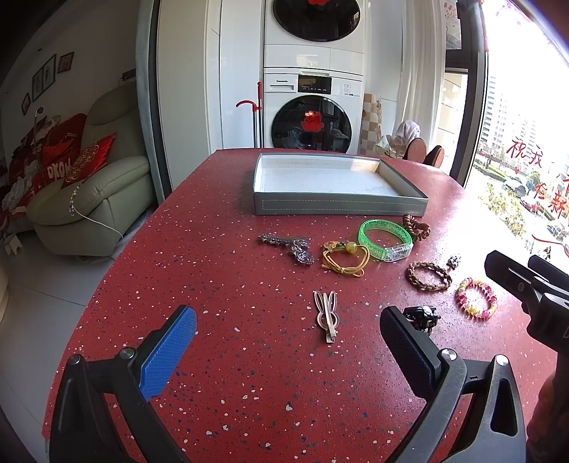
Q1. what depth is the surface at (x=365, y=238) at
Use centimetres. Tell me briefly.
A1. Around 25.9 centimetres.

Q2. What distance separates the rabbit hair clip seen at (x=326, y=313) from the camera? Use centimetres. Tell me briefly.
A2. 18.8 centimetres from the camera.

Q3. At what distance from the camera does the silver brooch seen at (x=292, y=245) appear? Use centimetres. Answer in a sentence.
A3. The depth is 26.6 centimetres.

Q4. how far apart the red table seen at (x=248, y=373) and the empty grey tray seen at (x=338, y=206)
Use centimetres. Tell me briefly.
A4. ~25.2 centimetres

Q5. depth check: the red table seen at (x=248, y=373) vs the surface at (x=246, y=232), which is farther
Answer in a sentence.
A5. The surface at (x=246, y=232) lies farther out.

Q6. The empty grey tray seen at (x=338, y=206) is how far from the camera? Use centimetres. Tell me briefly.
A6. Roughly 31.5 centimetres from the viewpoint.

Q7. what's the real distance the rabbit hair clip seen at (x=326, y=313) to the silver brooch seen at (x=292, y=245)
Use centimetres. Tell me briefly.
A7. Close to 10.3 centimetres.

